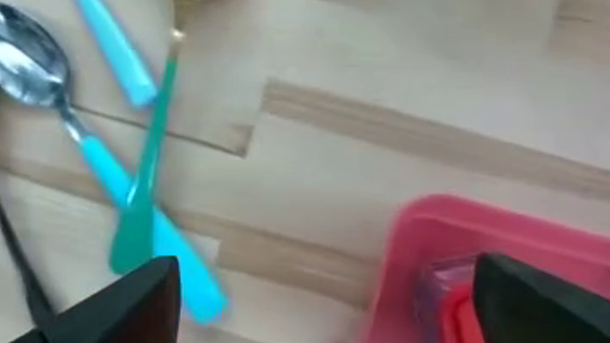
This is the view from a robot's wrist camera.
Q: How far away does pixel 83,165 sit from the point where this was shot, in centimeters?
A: ~28.9 cm
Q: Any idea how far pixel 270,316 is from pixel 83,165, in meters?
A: ~0.125 m
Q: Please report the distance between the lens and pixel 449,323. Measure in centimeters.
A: ~19.7 cm
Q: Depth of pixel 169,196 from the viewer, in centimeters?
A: ~28.6 cm
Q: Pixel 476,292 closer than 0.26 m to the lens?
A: yes
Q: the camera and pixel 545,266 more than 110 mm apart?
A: yes
